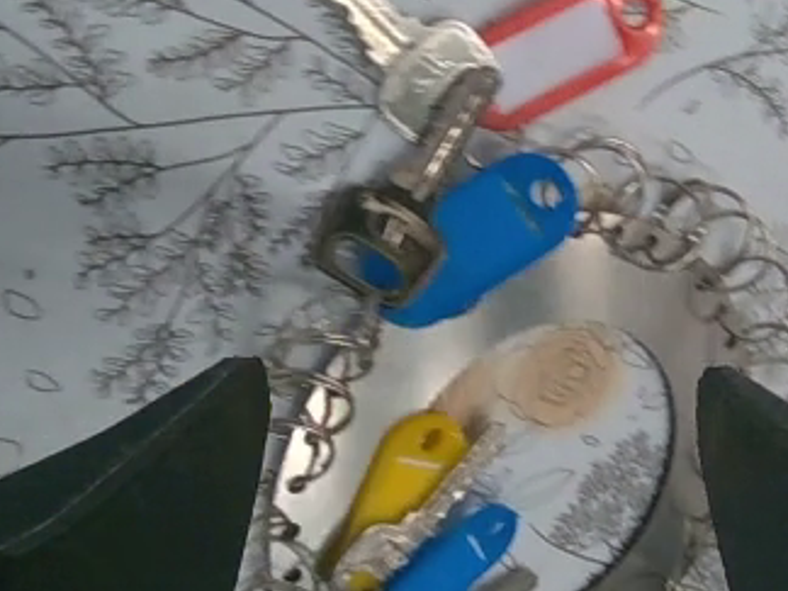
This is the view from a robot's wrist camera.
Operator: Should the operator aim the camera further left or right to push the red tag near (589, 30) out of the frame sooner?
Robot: left
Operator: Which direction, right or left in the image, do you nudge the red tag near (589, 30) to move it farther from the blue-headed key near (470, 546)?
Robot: right
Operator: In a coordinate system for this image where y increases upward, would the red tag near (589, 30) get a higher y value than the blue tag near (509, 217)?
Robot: yes
